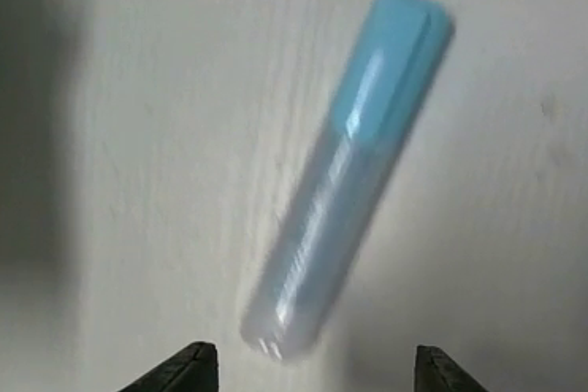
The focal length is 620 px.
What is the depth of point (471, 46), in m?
0.187
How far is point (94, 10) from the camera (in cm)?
21.1
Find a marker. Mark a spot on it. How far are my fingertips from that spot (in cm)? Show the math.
Where the fingertips would meet: pixel (312, 360), depth ≈ 14.9 cm
Marker: pixel (347, 165), depth ≈ 18.8 cm
Forward = object depth - fingertip depth = 18.8 - 14.9 = 3.9 cm
Right of the fingertips ≈ 0.9 cm
Down from the fingertips ≈ -5.4 cm
Distance = √(forward² + right² + down²) = √(3.9² + 0.9² + (-5.4)²) = 6.7 cm
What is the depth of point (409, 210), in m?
0.197
